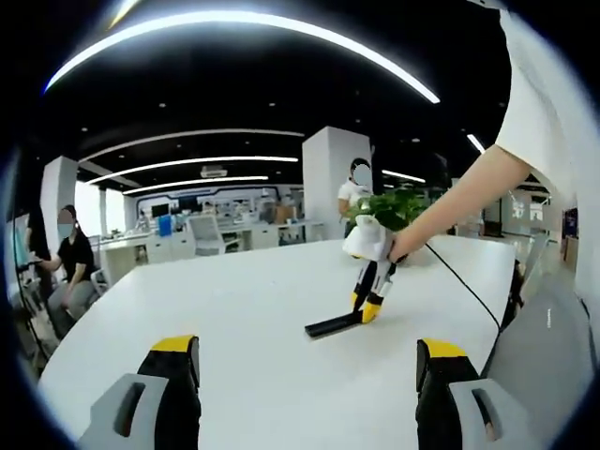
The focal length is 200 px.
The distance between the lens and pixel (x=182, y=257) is 221.6cm.
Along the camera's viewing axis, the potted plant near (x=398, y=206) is 73.9cm out.
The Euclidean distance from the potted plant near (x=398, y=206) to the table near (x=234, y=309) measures 69.3cm.
